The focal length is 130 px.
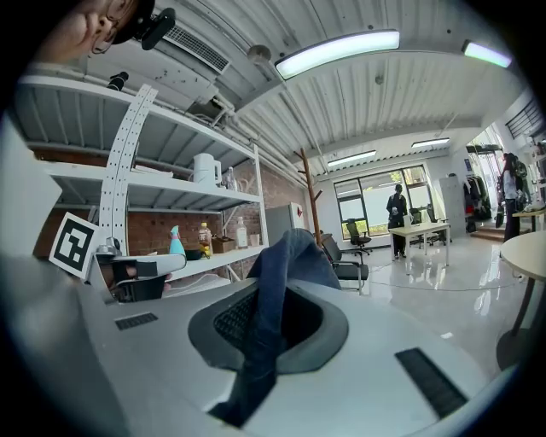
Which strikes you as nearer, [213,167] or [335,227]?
[213,167]

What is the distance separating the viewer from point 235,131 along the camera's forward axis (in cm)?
158.3

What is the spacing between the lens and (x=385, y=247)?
333.3cm

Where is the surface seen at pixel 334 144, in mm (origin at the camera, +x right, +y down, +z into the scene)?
(1408, -1642, 2569)

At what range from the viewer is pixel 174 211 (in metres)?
0.99

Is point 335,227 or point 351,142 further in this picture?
point 335,227

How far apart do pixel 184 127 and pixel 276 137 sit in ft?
6.90

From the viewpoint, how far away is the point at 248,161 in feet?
4.02

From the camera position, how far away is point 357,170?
12.427ft

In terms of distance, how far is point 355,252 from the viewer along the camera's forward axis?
3.60 meters

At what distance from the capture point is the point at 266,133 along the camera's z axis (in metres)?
2.20

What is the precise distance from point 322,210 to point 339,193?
0.88 meters

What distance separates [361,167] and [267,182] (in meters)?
3.38

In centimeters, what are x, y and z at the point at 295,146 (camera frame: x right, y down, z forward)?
(51.1, -160.6, 272.5)

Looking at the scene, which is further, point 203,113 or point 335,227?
point 335,227

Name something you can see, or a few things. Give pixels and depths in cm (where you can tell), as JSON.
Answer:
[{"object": "blue cloth", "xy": [271, 286]}, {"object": "rack", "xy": [311, 199], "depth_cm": 85.6}]

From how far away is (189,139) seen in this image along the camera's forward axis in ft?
2.53

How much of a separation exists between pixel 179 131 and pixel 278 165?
2.26m
